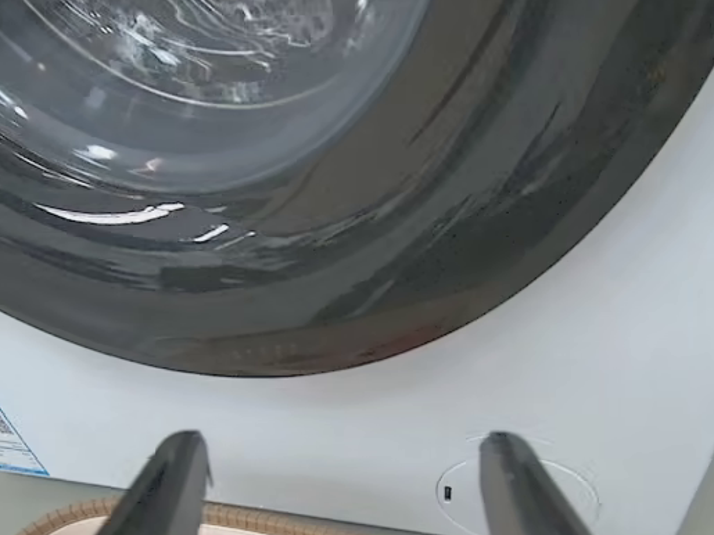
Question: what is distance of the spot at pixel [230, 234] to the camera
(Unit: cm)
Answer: Approx. 38.6 cm.

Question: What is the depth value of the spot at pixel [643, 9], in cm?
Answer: Approx. 27.6 cm.

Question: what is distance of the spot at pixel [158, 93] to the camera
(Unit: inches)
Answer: Approx. 15.7 in.

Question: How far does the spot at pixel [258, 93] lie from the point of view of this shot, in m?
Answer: Approx. 0.386 m.

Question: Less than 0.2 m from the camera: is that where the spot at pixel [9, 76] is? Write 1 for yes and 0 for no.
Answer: 0

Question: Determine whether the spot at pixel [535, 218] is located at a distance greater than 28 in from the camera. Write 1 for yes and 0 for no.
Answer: 0

